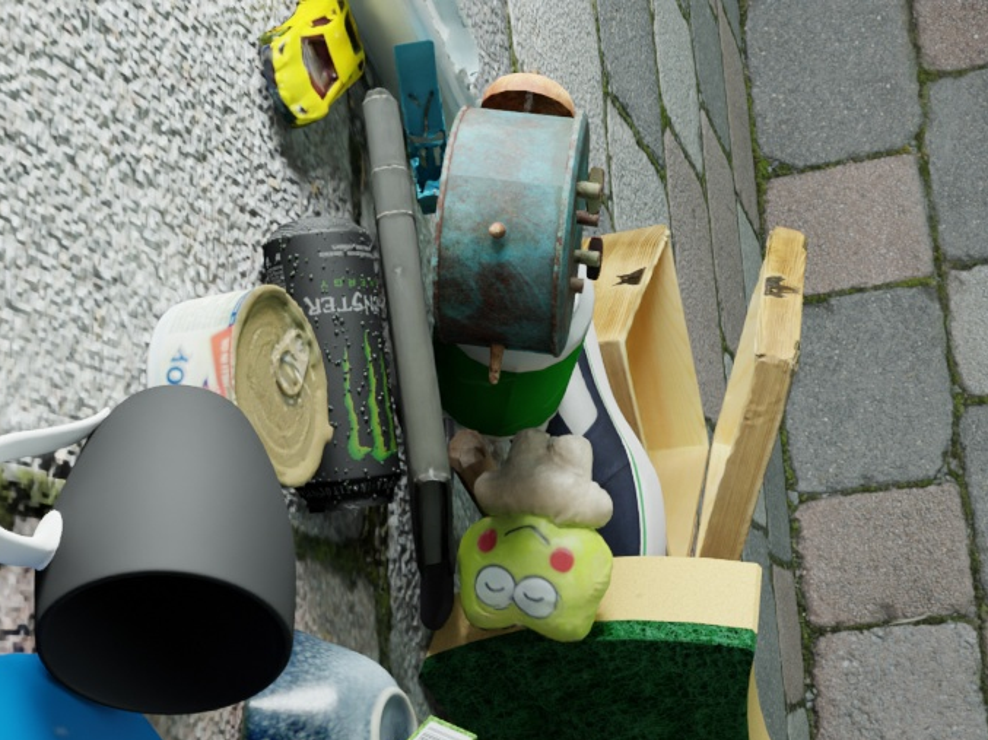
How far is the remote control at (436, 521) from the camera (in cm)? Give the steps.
Opposite edges: (437, 445), (445, 623)
Physical size across the view ≈ 10.4 cm
Size in pixels = √((445 − 437)² + (623 − 445)²) = 178 px
Focal length ≈ 1340 px
Distance = focal length × physical size ÷ size in pixels = 1340 × 10.4 ÷ 178 = 78.3 cm
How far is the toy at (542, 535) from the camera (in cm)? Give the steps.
Opposite edges: (539, 428), (540, 635)
Physical size across the view ≈ 11.3 cm
Size in pixels = √((540 − 539)² + (635 − 428)²) = 207 px
Distance = focal length × physical size ÷ size in pixels = 1340 × 11.3 ÷ 207 = 73.1 cm
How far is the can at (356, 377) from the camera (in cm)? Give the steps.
Opposite edges: (312, 217), (360, 500)
Physical size across the view ≈ 13.8 cm
Size in pixels = √((360 − 312)² + (500 − 217)²) = 287 px
Distance = focal length × physical size ÷ size in pixels = 1340 × 13.8 ÷ 287 = 64.4 cm
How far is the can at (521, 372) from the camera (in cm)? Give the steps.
Opposite edges: (439, 387), (591, 325)
Physical size across the view ≈ 9.7 cm
Size in pixels = √((591 − 439)² + (387 − 325)²) = 164 px
Distance = focal length × physical size ÷ size in pixels = 1340 × 9.7 ÷ 164 = 79.3 cm
